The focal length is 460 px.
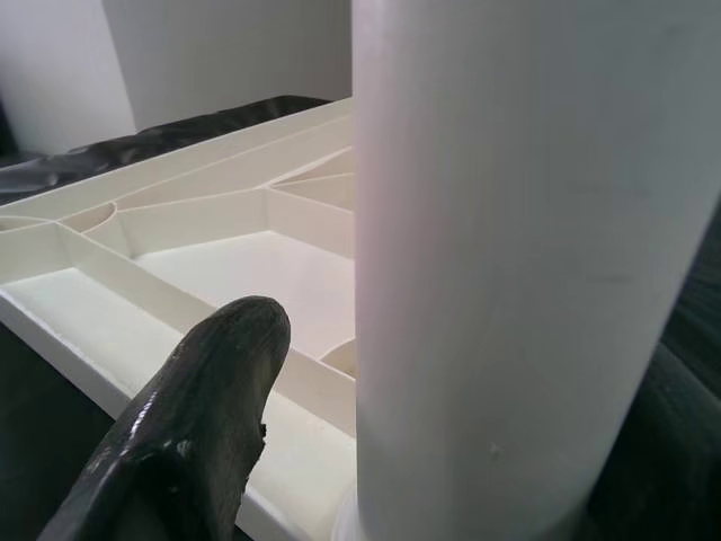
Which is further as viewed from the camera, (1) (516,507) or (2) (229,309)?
(2) (229,309)

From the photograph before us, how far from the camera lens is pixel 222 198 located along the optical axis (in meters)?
0.291

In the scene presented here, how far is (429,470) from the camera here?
6.5 centimetres

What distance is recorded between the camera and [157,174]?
31.8 cm

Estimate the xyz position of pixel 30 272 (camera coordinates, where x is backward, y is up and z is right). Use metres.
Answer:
(-0.230, -0.005, -0.167)

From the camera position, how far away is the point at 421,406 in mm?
62

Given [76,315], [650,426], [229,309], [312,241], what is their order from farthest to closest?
[312,241]
[76,315]
[229,309]
[650,426]

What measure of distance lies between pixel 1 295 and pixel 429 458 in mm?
212

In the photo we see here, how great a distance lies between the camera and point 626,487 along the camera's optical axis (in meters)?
0.061

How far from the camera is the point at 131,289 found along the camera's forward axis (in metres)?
0.211

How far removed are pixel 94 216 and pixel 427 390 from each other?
261 millimetres

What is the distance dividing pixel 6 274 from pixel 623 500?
0.872ft

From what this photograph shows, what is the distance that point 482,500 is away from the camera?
6.3 centimetres

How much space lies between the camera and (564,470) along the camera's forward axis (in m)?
0.059

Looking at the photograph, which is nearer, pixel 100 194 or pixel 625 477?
pixel 625 477

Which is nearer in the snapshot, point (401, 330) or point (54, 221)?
point (401, 330)

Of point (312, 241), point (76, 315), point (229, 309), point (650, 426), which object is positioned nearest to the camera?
point (650, 426)

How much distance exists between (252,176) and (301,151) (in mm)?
65

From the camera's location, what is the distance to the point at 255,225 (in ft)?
0.955

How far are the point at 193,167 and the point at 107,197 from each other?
0.069m

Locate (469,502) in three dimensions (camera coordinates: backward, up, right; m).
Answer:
(-0.063, -0.033, 0.015)

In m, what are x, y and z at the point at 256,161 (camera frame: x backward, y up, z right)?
(-0.361, 0.080, -0.083)

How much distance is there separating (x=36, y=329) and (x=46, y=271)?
0.210 ft
